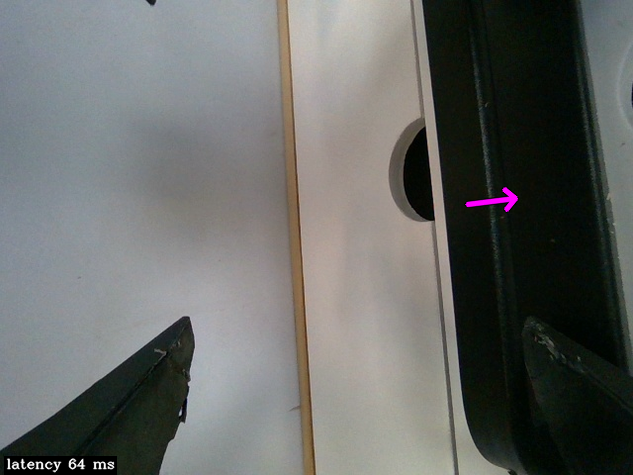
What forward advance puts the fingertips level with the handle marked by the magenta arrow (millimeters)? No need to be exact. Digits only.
6
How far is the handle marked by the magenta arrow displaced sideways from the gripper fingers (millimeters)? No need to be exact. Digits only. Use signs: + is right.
+37
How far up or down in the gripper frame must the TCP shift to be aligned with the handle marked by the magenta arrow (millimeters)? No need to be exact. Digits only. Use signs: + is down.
-34
